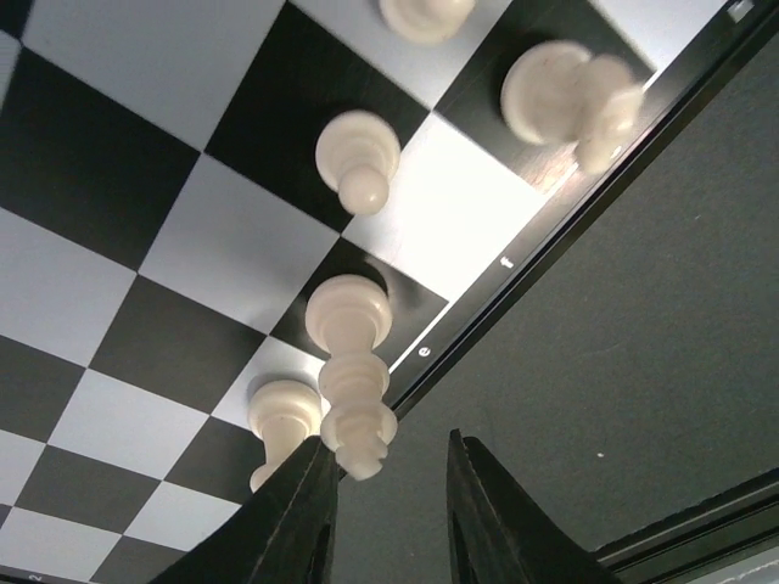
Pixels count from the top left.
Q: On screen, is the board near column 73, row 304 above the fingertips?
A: Yep.
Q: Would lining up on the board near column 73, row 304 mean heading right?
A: Nope.
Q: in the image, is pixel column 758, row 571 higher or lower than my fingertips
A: Lower.
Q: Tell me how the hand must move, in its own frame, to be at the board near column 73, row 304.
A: Left by 7.2 cm; up by 2.4 cm; forward by 2.1 cm.
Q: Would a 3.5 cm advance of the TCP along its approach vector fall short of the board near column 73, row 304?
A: Nope.
